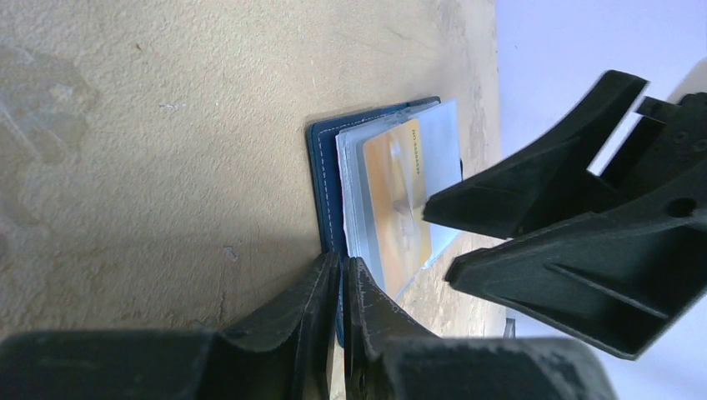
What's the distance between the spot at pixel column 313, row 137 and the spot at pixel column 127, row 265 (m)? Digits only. 0.078
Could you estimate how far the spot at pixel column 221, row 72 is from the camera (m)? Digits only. 0.106
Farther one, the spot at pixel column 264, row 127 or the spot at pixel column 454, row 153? spot at pixel column 454, row 153
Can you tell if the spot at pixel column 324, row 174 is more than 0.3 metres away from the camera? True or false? false
